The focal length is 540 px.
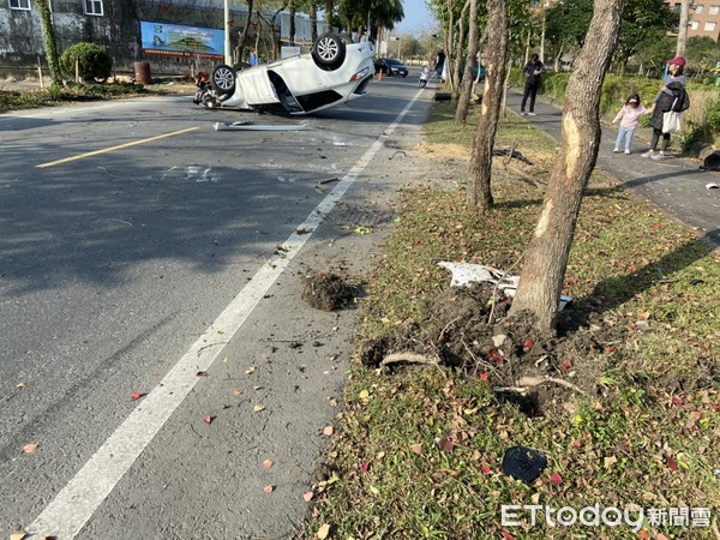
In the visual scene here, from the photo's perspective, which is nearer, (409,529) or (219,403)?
(409,529)

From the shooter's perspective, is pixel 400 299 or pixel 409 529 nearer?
pixel 409 529

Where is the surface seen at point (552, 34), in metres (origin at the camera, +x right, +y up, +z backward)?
(15.83, 19.38, -44.72)

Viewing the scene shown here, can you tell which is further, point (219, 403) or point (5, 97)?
point (5, 97)

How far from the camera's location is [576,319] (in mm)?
4164

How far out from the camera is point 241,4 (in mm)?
45906

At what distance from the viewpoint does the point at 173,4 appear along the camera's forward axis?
37.7 meters

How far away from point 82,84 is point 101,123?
33.6ft

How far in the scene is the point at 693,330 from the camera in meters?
4.05

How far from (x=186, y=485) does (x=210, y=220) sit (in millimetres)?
4315

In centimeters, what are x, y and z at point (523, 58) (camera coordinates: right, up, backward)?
(1395, 1804, -4634)

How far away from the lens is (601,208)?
764 centimetres

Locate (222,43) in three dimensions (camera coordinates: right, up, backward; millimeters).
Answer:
(-10036, 16523, -39750)

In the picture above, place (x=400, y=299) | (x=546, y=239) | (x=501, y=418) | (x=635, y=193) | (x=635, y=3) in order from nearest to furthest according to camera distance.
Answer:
(x=501, y=418), (x=546, y=239), (x=400, y=299), (x=635, y=193), (x=635, y=3)

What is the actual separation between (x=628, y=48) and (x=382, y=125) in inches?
1021

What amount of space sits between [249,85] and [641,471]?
15.4 metres

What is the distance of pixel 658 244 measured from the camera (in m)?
6.05

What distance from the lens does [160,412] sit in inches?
121

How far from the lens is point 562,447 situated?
9.36 feet

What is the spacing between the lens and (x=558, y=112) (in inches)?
918

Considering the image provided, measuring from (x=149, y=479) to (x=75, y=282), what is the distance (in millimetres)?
2637

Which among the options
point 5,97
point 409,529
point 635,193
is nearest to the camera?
point 409,529

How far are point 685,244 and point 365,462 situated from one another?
510 centimetres
